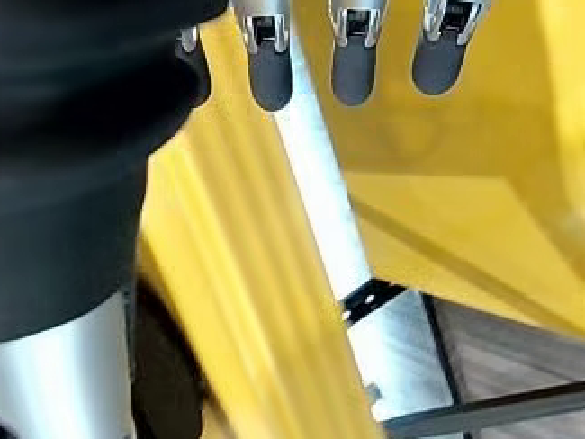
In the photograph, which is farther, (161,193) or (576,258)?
(576,258)

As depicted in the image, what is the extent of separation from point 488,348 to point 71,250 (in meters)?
0.948

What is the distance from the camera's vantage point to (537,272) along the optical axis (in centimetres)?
54.8

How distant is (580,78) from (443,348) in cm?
69.4

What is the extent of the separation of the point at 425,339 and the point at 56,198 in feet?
3.374

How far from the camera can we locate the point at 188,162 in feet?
0.683

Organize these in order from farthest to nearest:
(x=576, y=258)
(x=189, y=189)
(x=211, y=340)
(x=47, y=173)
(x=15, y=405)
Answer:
(x=576, y=258) > (x=211, y=340) > (x=189, y=189) > (x=15, y=405) > (x=47, y=173)

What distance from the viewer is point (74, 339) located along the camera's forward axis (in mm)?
83

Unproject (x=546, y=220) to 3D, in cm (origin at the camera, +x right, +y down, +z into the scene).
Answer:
(23.4, 0.1, 51.0)

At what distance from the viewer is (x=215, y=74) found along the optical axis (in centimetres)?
20.7

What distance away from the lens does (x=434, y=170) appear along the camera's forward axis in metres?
0.604

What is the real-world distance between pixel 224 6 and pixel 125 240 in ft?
0.110

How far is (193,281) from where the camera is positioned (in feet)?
0.825

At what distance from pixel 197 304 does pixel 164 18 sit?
215 mm

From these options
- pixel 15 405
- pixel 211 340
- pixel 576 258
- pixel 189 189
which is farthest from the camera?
pixel 576 258

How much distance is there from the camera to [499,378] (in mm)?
941

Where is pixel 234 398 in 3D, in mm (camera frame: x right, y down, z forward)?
(-27, 86, 280)

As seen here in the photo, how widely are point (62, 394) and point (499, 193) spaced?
51.0 centimetres

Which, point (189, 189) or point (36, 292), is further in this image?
point (189, 189)

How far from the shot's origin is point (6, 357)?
0.263 feet

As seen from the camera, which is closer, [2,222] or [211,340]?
[2,222]

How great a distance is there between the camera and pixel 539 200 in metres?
0.505

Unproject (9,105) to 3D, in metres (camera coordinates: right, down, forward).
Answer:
(-0.027, -0.011, 0.054)
